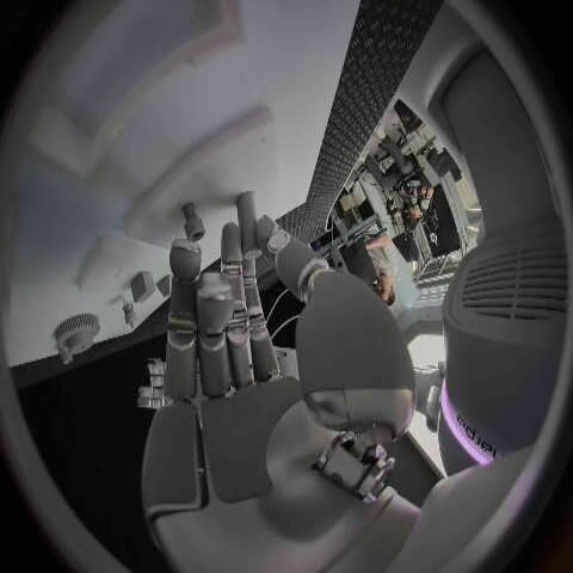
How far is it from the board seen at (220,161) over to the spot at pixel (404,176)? 108.2 in
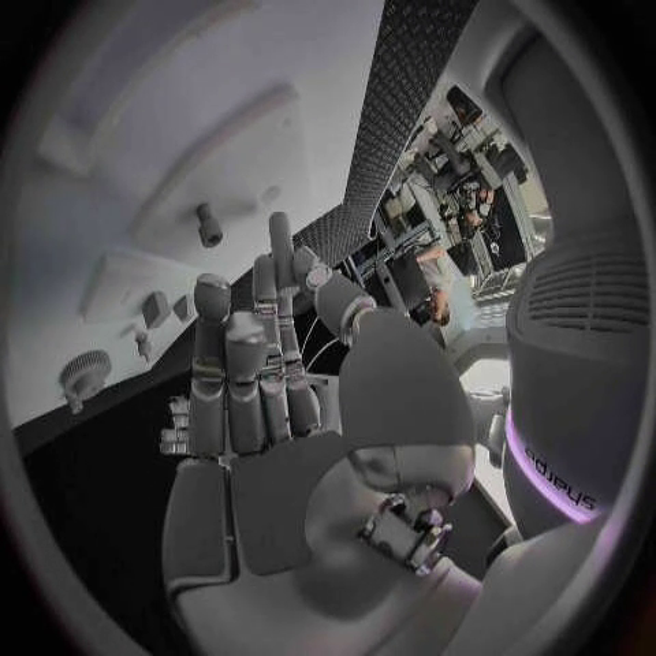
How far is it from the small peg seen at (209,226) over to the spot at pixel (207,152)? 1.3 in
